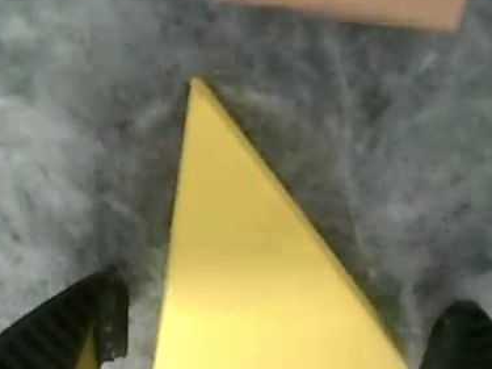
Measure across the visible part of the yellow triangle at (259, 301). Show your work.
Real size ≈ 4.0 cm
Endpoints: (165, 289), (377, 318)
Apparent size = √((377 - 165)² + (318 - 289)²) = 214 px
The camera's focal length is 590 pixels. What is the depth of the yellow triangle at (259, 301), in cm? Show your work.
Distance from the camera = focal length · real size / apparent size = 590 · 4.0 / 214 = 11.0 cm
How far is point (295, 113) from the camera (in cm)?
10.1
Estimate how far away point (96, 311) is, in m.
0.11
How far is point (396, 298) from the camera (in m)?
0.12
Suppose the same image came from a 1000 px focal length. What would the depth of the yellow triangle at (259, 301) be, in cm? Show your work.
Distance from the camera = focal length · real size / apparent size = 1000 · 4.0 / 214 = 18.7 cm
